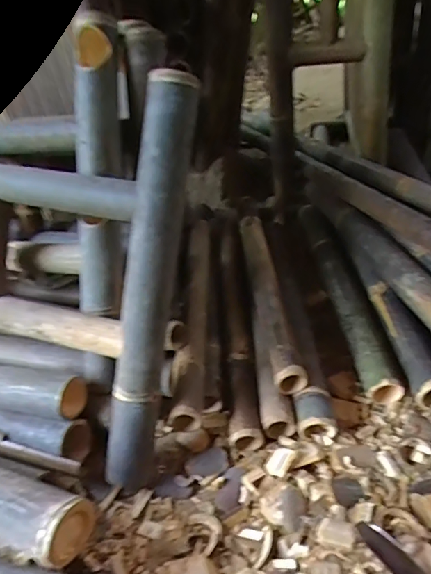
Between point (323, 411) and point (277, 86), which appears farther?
point (277, 86)

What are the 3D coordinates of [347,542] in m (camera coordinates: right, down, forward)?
(0.178, 0.344, 0.592)

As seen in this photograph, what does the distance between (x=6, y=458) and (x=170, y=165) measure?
0.546m

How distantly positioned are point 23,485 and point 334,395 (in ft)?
1.711

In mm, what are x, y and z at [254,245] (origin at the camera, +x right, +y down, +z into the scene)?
(95, -100, 1060)

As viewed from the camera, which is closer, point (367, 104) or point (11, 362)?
point (11, 362)

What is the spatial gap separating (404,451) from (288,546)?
0.782 ft

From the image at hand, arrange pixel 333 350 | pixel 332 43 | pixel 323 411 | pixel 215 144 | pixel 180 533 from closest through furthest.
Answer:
pixel 180 533 → pixel 323 411 → pixel 333 350 → pixel 332 43 → pixel 215 144

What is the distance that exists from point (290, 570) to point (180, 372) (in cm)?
33.0

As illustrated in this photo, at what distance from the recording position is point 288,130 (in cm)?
115.4

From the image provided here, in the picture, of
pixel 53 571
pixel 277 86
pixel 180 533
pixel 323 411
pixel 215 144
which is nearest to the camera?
pixel 53 571

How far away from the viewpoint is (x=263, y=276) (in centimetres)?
94.9

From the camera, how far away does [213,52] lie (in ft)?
3.896

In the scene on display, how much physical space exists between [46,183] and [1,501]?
46.6 centimetres

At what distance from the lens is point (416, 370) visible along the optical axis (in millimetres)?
756

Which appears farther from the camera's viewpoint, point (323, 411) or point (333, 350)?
point (333, 350)

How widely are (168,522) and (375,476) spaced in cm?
32.2

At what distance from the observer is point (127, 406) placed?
67.4cm

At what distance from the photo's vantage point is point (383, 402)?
2.520 feet

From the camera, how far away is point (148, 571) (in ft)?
1.940

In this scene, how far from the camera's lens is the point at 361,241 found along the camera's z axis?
3.081 ft

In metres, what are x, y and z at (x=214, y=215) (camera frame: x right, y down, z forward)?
(-0.003, -0.216, 1.334)

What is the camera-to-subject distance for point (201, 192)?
1441 mm
